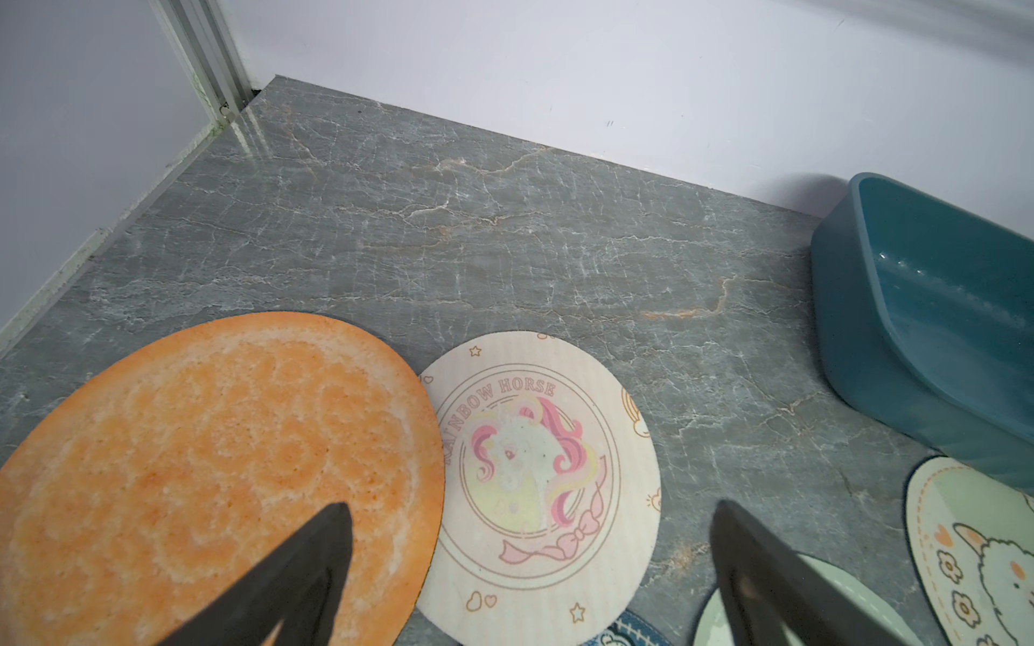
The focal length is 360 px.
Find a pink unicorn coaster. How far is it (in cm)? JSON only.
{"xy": [551, 519], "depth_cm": 21.8}
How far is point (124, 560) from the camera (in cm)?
17.5
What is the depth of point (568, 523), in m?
0.219
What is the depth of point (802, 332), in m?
0.334
